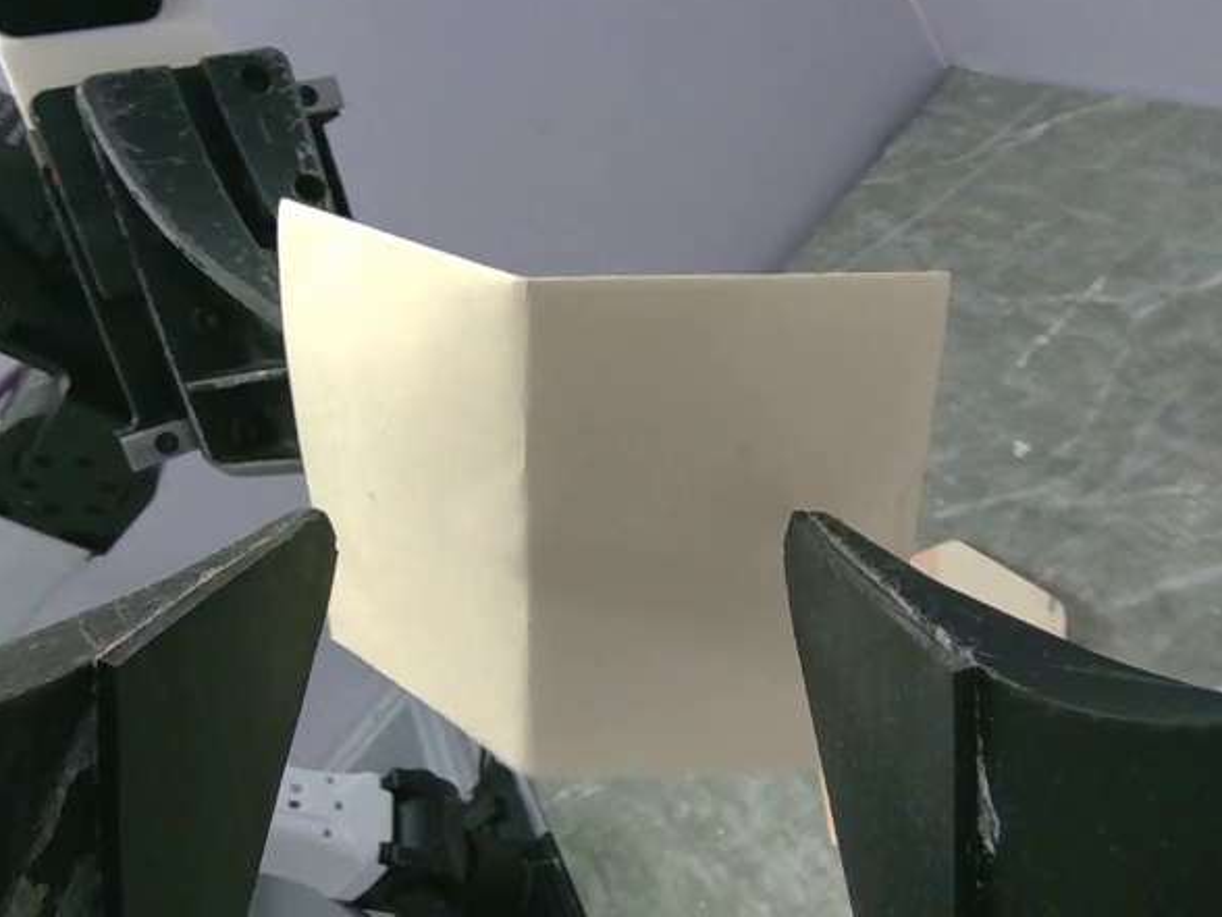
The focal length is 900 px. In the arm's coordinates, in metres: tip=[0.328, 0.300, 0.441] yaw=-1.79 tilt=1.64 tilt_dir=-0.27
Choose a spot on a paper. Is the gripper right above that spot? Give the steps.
Paper: pixel (574, 433)
Going straight down, the gripper lands at: (621, 570)
Error right in the picture ~ 0.009 m, ignoring height (the point only appears left of the landing spot because of the viewpoint)
Error up in the picture ~ 0.011 m
Picture right, in the arm's axes = (cos(yaw), sin(yaw)) = (cos(-1.79), sin(-1.79)) = (-0.217, -0.976)
Picture up, in the arm's axes = (-sin(yaw), cos(yaw)) = (0.976, -0.217)
Move = error right * picture right + error up * picture up = 0.009 * (-0.217, -0.976) + 0.011 * (0.976, -0.217) = (0.009, -0.011) m
Goal = tip + move = (0.328, 0.300) + (0.009, -0.011) = (0.337, 0.289) m
Length of the move = sqrt(0.009**2 + (-0.011)**2) = 0.014 m
Lined up (within 0.02 m)? 0.014 < 0.02, so yes
